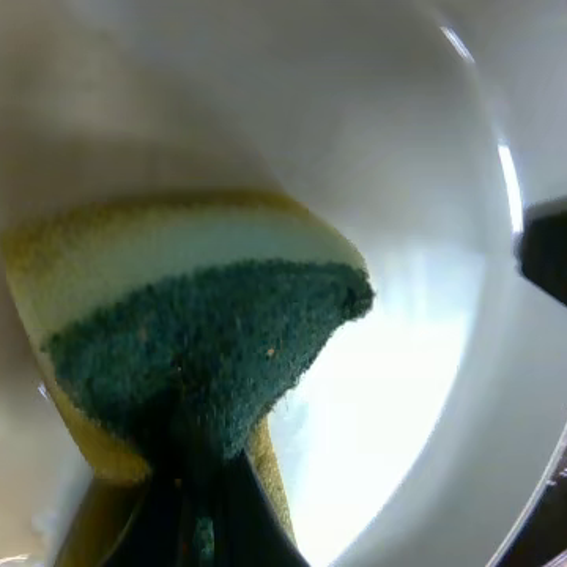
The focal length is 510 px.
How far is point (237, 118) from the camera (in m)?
0.09
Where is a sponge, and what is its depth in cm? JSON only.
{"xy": [188, 292], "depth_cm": 9.0}
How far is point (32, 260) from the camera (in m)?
0.09
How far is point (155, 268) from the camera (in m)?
0.09
